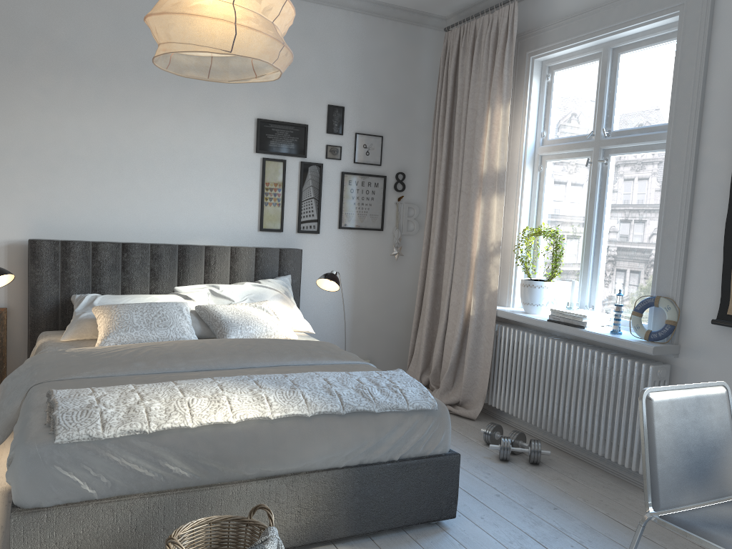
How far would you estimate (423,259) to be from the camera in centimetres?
465

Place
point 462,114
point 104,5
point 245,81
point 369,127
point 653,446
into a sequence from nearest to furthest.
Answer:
point 245,81
point 653,446
point 104,5
point 462,114
point 369,127

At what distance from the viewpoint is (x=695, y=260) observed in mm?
2997

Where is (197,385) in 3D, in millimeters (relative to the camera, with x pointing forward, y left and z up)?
(2375, 631, -373)

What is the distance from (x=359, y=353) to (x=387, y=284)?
1.89 feet

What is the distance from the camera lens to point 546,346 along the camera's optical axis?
370 centimetres

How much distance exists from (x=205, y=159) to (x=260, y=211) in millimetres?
507

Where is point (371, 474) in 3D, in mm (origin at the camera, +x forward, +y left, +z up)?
(2464, -21, -731)

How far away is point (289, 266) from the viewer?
436 cm

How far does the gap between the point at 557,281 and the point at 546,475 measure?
4.14 ft

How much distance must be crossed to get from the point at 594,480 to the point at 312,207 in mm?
2557

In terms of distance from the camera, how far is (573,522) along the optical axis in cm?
277

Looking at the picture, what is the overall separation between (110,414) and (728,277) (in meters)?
2.61

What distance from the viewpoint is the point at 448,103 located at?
442 cm

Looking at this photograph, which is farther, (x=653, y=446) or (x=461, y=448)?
(x=461, y=448)

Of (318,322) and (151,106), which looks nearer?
(151,106)

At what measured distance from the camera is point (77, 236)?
3908 millimetres

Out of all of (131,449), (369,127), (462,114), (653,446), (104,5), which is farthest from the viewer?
(369,127)

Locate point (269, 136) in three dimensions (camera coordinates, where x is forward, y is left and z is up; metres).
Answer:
(4.36, 0.66, 1.03)

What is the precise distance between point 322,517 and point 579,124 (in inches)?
109

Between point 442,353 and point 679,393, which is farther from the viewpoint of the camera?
point 442,353

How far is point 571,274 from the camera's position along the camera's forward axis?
12.7 ft

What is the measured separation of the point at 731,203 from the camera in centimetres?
280
